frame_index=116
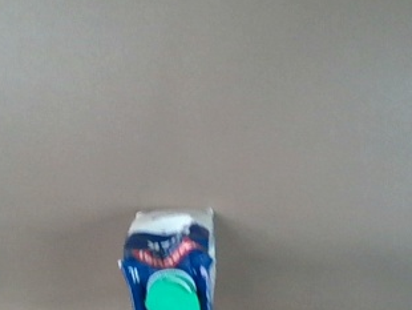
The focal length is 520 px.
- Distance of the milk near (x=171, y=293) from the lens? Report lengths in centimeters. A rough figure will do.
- 30 centimeters
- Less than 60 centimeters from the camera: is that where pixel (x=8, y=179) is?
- yes
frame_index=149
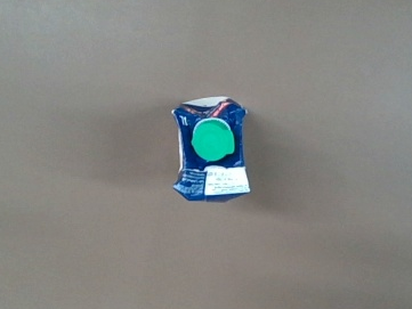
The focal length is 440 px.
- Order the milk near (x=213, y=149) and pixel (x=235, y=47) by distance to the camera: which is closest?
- the milk near (x=213, y=149)
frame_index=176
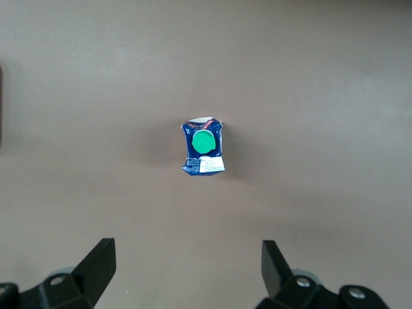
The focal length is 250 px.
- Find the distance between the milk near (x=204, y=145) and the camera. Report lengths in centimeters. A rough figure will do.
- 36 centimeters
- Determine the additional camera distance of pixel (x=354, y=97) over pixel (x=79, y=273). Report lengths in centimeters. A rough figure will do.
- 42 centimeters
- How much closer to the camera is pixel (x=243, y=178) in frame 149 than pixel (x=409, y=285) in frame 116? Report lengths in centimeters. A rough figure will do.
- 15 centimeters
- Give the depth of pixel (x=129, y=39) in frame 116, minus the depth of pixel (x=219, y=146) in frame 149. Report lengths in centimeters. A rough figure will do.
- 14 centimeters
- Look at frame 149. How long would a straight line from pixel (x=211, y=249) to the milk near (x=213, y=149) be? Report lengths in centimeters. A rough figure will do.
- 24 centimeters
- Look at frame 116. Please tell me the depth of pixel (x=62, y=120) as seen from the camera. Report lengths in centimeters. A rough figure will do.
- 49 centimeters
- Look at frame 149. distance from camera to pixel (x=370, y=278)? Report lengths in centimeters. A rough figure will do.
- 56 centimeters
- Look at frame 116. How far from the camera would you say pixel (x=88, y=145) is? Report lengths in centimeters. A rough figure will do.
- 49 centimeters
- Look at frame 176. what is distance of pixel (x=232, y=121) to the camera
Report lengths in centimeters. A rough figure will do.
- 54 centimeters
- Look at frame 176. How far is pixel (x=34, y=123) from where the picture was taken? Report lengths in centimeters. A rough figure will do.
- 56 centimeters
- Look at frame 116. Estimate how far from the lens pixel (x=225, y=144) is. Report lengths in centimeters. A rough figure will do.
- 49 centimeters
